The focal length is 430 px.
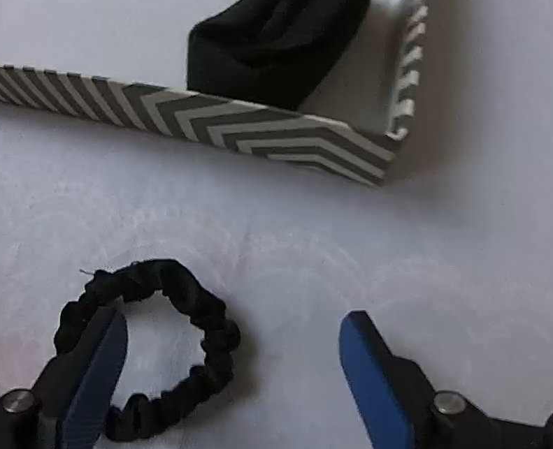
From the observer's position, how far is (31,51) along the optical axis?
181mm

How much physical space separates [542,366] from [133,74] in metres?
0.209

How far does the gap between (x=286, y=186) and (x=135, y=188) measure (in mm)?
57

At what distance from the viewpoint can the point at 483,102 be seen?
0.559ft

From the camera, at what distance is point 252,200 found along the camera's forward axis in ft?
0.509

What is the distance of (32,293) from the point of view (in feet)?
0.469

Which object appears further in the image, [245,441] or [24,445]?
[245,441]

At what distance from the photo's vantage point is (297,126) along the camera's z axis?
0.419 ft

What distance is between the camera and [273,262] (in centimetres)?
14.8

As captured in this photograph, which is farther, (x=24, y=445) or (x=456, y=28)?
(x=456, y=28)

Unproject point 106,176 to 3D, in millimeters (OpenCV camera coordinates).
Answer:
(-66, -19, 158)

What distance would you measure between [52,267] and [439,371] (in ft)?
0.481

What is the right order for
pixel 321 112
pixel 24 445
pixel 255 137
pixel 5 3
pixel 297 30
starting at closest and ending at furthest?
pixel 24 445 → pixel 297 30 → pixel 255 137 → pixel 321 112 → pixel 5 3

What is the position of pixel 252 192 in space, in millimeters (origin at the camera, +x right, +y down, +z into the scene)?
(-9, -12, 156)

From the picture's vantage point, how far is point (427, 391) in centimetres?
8.5

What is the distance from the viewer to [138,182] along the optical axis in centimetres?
15.7

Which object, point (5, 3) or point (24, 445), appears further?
point (5, 3)

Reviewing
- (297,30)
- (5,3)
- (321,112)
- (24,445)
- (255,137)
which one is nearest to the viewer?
(24,445)

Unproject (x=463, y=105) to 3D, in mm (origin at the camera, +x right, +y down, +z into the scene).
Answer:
(82, -50, 169)

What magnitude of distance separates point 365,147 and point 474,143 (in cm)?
6.5

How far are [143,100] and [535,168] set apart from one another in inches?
6.31

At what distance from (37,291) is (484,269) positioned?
0.169m

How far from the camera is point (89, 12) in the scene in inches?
7.39
